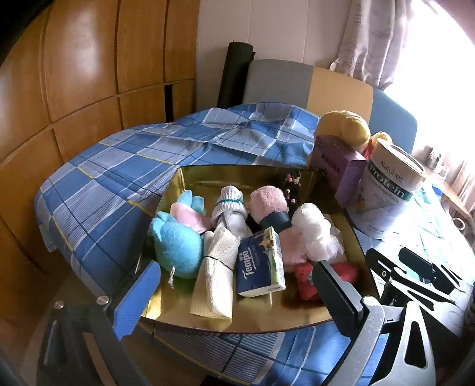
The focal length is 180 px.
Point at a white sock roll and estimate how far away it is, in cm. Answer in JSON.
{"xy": [230, 205], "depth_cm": 24.6}
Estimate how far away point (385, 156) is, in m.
0.216
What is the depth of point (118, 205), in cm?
30.7
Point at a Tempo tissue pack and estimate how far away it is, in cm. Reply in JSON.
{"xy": [260, 264], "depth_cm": 19.0}
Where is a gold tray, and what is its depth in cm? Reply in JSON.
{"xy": [208, 178], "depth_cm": 35.3}
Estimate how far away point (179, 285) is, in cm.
20.5
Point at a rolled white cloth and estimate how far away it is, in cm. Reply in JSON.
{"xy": [217, 276], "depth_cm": 17.8}
